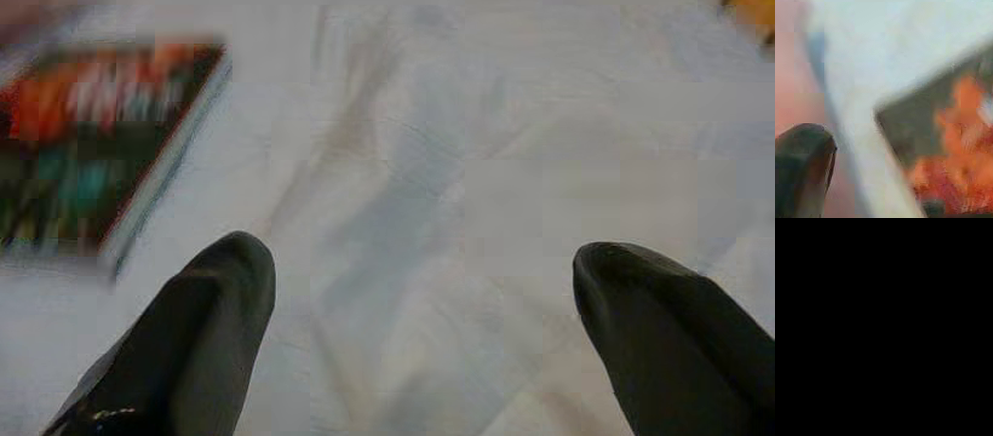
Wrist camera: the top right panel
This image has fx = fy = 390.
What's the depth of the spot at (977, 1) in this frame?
Approx. 26.3 cm.
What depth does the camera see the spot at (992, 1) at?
Approx. 25.7 cm.
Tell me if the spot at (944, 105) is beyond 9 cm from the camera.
Yes.
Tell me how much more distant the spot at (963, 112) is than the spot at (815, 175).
Approx. 12.1 cm.
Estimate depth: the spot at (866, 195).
Approx. 19.2 cm.
